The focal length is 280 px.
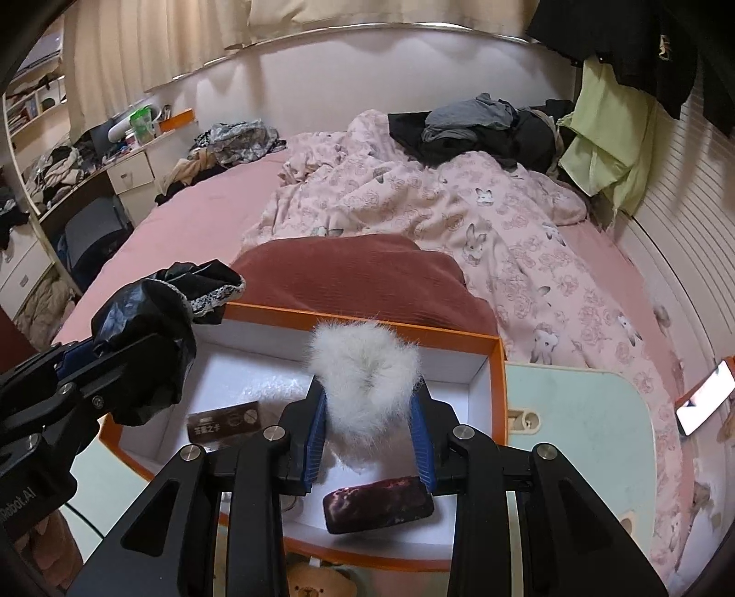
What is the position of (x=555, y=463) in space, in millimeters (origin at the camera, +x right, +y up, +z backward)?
(53, -43, -56)

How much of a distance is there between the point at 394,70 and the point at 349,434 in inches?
50.48

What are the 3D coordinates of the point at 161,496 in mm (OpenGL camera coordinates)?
(-50, -46, -44)

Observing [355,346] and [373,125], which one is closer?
[355,346]

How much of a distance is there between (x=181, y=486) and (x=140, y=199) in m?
1.552

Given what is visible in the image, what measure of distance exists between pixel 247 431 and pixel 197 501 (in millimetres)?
104

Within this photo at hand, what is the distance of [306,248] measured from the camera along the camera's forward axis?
0.296 metres

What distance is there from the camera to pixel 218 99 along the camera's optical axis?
0.981 metres

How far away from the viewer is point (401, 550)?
123mm

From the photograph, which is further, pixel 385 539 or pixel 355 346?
pixel 385 539

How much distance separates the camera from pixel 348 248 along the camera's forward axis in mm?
289

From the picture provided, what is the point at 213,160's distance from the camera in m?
1.054

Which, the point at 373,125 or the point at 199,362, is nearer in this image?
the point at 199,362

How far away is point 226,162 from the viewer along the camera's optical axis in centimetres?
108.7

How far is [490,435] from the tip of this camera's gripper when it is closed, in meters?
0.075

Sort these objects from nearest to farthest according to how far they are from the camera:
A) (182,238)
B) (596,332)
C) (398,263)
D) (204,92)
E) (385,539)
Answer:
(385,539) < (398,263) < (596,332) < (182,238) < (204,92)

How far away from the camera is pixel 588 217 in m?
0.708

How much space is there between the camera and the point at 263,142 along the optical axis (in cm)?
109.5

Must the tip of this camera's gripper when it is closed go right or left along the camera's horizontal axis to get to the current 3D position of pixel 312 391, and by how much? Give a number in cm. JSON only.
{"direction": "left", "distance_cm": 2.1}

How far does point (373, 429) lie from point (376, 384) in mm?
17

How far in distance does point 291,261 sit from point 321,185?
0.389 m

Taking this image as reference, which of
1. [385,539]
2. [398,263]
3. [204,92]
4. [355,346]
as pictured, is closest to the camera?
[355,346]

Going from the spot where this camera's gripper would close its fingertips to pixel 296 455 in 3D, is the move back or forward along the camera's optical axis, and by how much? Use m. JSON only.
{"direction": "back", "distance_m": 0.060}

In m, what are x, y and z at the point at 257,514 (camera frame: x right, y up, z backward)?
(-0.024, -0.045, -0.046)

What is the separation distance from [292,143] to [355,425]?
1173 mm

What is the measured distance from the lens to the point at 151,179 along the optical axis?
0.928 metres

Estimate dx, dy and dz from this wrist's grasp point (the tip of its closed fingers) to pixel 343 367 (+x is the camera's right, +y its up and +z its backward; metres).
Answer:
(-0.010, 0.014, 0.021)
